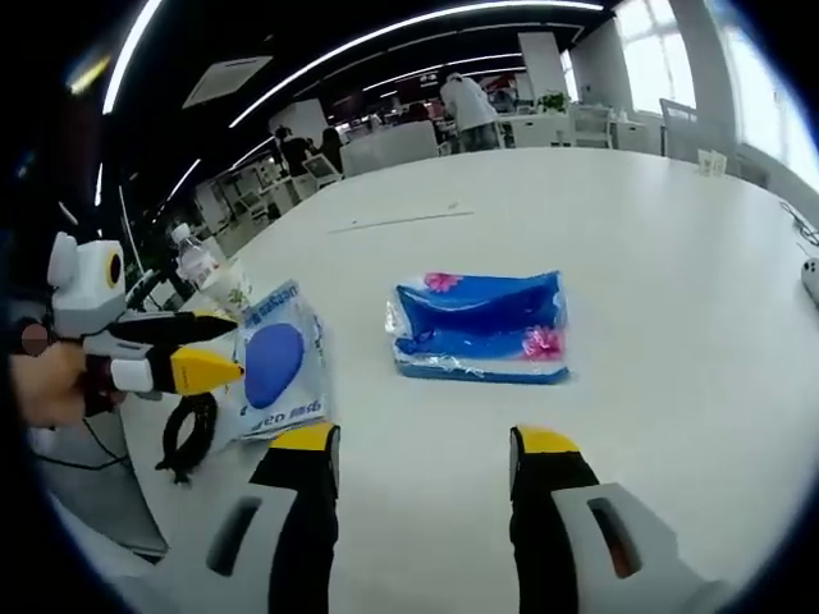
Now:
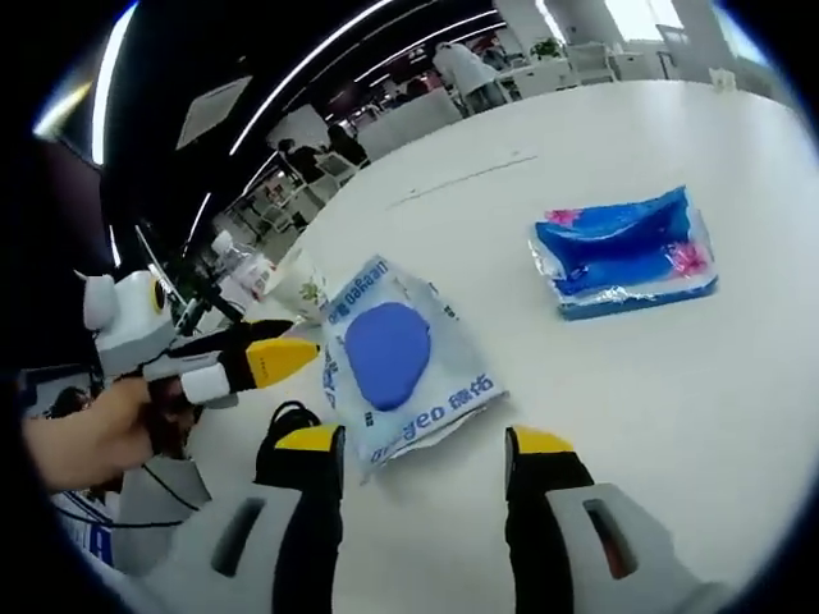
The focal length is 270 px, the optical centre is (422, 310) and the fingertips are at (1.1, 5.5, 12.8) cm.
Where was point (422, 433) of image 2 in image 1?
[264, 428]
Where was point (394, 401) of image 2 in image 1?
[263, 402]
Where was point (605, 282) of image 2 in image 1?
[447, 349]
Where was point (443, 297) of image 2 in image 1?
[325, 329]
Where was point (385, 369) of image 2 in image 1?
[266, 376]
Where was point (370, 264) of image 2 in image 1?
[285, 286]
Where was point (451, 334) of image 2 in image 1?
[313, 362]
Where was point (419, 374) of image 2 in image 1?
[284, 386]
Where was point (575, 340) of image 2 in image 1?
[400, 393]
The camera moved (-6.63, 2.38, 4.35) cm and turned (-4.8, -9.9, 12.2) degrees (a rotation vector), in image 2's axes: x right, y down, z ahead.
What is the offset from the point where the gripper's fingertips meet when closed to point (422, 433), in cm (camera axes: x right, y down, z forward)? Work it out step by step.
Match in image 1: (264, 428)
Lens distortion: too large to triangulate
Estimated depth: about 13.8 cm
Right of the camera: about 0.0 cm
Down from the camera: about 6.8 cm
From the fingertips = (right, down, depth) - fingertips = (0.0, 6.8, 13.8) - (1.1, 5.5, 12.8) = (-1.1, 1.3, 1.0) cm
Between the fingers? maybe
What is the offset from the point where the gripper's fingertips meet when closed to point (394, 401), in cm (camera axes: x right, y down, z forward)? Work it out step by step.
Match in image 1: (263, 402)
Lens distortion: too large to triangulate
Estimated depth: about 18.0 cm
Right of the camera: about -1.9 cm
Down from the camera: about 6.3 cm
From the fingertips = (right, down, depth) - fingertips = (-1.9, 6.3, 18.0) - (1.1, 5.5, 12.8) = (-3.0, 0.8, 5.2) cm
Between the fingers? no
